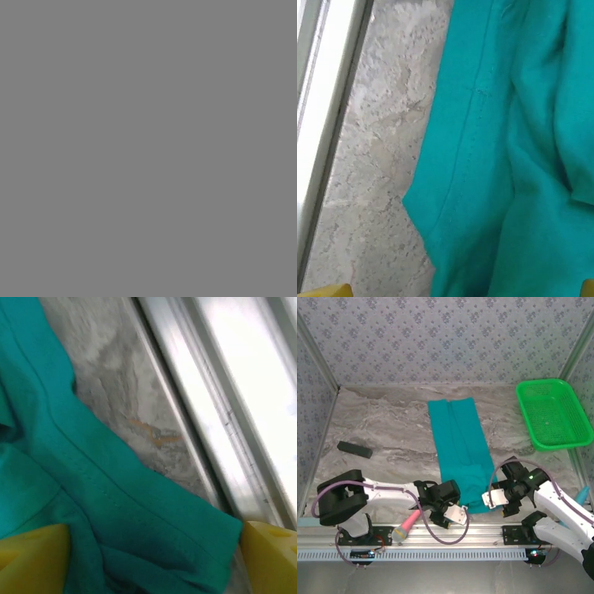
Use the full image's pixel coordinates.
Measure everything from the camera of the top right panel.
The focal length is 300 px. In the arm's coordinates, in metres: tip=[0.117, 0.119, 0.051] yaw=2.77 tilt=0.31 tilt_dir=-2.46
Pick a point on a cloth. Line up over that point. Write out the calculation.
Cloth: at (585, 152)
Where the gripper would land: (453, 250)
Offset right in the image ≈ 0.052 m
Offset up in the image ≈ 0.042 m
Image right, in the arm's axes = (cos(yaw), sin(yaw)) = (cos(2.77), sin(2.77)) = (-0.932, 0.363)
Image up, in the arm's axes = (-sin(yaw), cos(yaw)) = (-0.363, -0.932)
Move = offset right × image right + offset up × image up = 0.052 × (-0.932, 0.363) + 0.042 × (-0.363, -0.932) = (-0.064, -0.020) m
Goal = tip + move = (0.117, 0.119) + (-0.064, -0.020) = (0.053, 0.099) m
Distance to move = √((-0.064)² + (-0.020)²) = 0.067 m
Lined up before the move (within 0.02 m)? 0.067 ≥ 0.02, so no
